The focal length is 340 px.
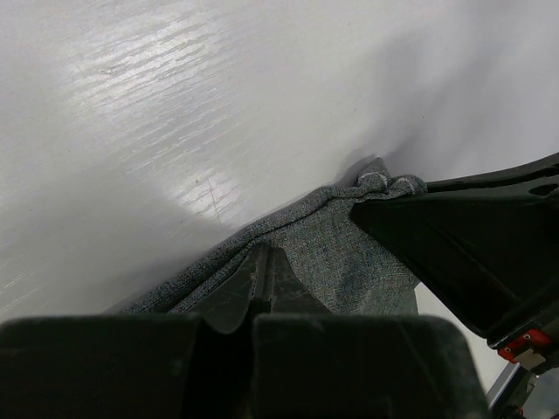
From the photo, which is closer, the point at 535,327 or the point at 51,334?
the point at 51,334

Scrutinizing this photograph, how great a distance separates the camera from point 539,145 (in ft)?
1.04

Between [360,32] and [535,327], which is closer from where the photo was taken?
[535,327]

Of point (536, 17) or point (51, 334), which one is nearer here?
point (51, 334)

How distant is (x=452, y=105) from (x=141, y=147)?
0.628 ft

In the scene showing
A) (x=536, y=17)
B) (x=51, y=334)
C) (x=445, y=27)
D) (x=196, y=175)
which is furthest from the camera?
(x=536, y=17)

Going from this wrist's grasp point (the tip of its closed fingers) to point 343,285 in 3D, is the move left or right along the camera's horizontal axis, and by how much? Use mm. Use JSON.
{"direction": "right", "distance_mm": 40}

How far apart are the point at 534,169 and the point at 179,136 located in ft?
0.48

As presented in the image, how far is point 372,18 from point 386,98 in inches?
1.52

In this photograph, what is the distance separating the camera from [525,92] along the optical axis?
274mm

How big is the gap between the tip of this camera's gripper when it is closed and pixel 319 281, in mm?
42

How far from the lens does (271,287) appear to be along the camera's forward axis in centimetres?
9.4

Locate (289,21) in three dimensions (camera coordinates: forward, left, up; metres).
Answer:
(0.135, -0.003, 0.077)

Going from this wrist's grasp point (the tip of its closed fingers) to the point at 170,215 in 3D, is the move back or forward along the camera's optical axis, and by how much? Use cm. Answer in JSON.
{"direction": "back", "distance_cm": 2.3}

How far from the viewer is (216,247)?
14.1cm

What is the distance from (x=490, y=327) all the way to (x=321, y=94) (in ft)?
0.41

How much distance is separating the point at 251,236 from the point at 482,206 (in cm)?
9.5

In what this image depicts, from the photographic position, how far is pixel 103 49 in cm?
10.1

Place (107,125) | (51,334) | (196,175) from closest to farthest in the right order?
(51,334), (107,125), (196,175)

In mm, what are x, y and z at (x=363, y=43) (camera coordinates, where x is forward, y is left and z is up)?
(161, -39, 81)

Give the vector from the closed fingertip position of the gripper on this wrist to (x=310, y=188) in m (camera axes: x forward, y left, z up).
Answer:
(0.013, -0.019, 0.028)

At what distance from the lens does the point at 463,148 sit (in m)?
0.24

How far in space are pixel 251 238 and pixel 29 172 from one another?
0.08m

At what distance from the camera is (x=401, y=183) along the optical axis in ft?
0.56

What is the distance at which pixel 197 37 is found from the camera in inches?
4.59

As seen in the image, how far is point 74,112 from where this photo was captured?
10.1 centimetres

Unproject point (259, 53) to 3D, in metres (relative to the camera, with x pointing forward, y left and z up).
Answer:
(0.131, 0.009, 0.062)
